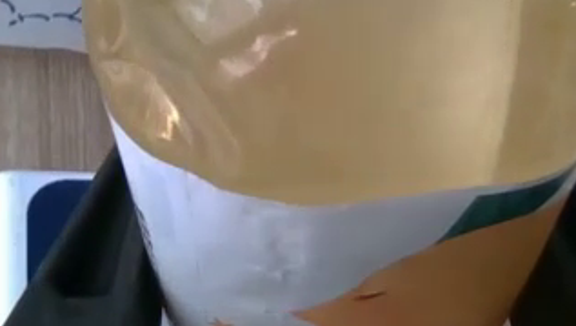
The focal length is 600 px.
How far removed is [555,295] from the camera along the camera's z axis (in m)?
0.08

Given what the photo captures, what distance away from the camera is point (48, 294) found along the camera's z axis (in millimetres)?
78

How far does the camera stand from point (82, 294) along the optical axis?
81 mm

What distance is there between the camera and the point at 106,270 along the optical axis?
0.08 meters

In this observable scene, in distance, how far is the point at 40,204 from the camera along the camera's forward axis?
0.17 m

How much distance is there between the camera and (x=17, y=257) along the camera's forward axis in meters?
0.15

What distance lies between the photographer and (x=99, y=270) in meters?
0.08

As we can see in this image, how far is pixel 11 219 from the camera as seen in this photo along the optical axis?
15.9 cm

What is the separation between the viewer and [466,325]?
0.08 m
